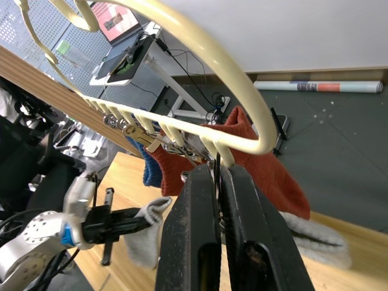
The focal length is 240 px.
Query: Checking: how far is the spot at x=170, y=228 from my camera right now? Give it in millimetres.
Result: Around 66 millimetres.
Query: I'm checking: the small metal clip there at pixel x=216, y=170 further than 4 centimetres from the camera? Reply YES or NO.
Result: YES.
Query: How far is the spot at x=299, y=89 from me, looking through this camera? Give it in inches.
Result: I'd estimate 46.1 inches.
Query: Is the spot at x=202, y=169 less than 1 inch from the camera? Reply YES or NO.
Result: NO.
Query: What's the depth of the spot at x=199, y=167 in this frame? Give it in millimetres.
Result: I'd say 88 millimetres.
